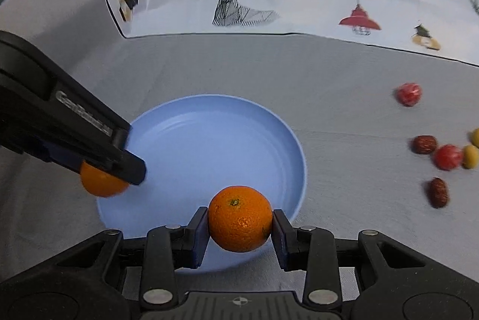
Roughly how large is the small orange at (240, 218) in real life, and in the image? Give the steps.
True size: about 3.2 cm
Opposite edges: (240, 186), (240, 252)
Apparent size = 252 - 186 = 66 px
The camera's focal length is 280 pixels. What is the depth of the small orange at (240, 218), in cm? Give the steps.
Distance from the camera = focal length * true size / apparent size = 280 * 3.2 / 66 = 13.6 cm
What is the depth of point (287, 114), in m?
0.329
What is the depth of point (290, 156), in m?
0.265
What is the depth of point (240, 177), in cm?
26.6
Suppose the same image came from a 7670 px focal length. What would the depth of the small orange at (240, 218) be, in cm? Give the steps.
Distance from the camera = focal length * true size / apparent size = 7670 * 3.2 / 66 = 371.9 cm
